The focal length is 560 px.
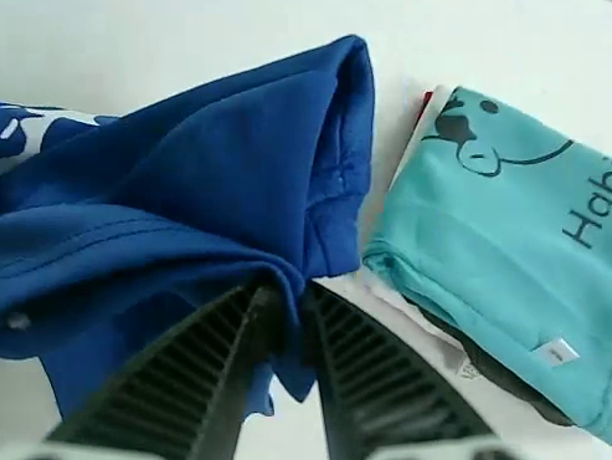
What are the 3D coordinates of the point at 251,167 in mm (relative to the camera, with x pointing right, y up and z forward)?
(-14, 17, 147)

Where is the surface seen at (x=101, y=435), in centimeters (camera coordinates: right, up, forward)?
(-3.0, -3.0, 8.5)

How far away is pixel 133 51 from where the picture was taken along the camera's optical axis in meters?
0.351

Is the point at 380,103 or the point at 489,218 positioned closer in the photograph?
the point at 489,218

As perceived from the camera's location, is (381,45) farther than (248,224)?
Yes

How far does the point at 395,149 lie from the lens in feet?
1.199

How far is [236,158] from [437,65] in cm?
27.7

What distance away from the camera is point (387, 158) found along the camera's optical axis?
36.3 cm

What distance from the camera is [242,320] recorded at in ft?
0.386

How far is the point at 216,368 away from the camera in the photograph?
10.3cm

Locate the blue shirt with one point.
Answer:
(168, 213)

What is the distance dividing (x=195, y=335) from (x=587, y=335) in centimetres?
24.1

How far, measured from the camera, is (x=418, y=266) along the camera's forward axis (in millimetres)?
261

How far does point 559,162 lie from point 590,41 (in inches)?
6.18

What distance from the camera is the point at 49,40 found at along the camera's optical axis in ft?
1.130

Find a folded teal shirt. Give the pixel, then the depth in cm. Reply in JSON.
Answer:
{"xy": [528, 251], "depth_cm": 28.3}

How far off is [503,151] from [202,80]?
0.189 m

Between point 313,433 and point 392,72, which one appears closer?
point 313,433

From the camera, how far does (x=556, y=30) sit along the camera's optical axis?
40.7cm
